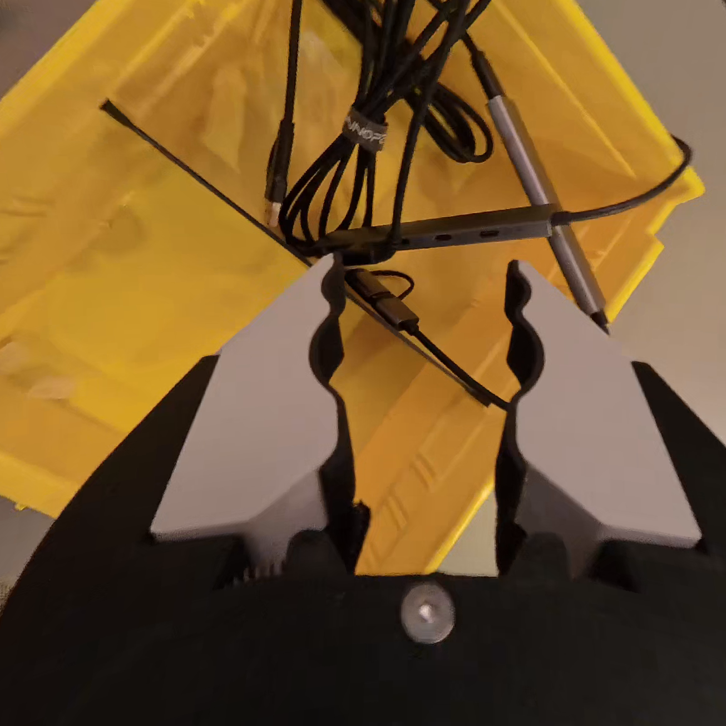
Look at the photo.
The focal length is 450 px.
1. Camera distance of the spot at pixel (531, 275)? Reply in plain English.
From the lens, the spot at pixel (531, 275) is about 11.3 centimetres away.
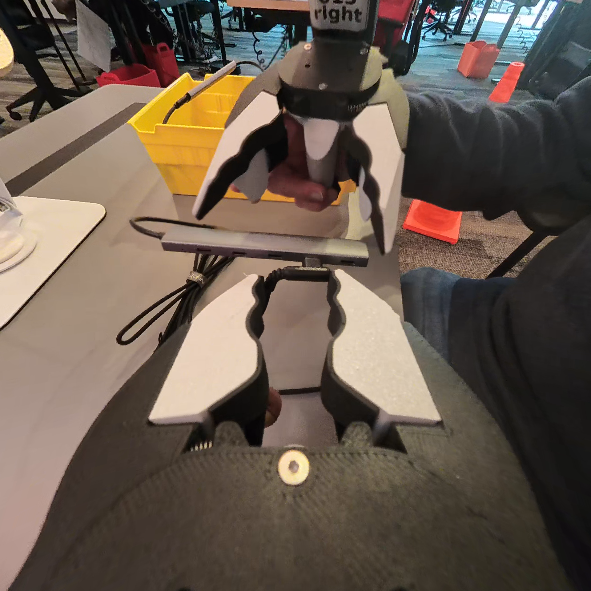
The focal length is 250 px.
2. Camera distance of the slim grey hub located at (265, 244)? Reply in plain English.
From the lens, the slim grey hub located at (265, 244) is about 14.5 centimetres away.
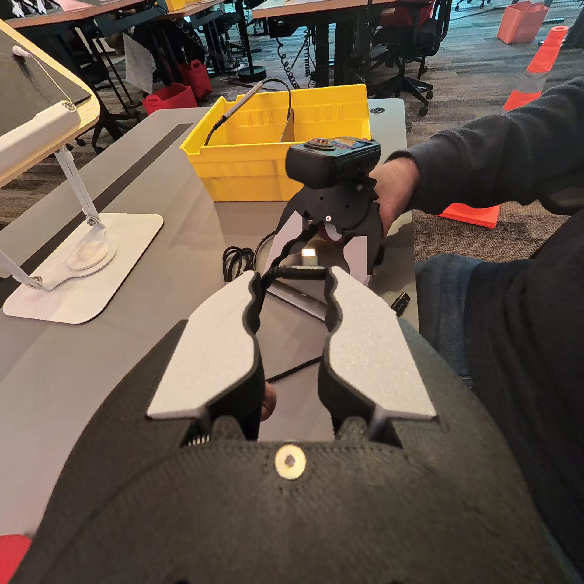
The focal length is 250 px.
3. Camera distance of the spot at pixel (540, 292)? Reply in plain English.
From the lens, the spot at pixel (540, 292) is about 22.9 centimetres away.
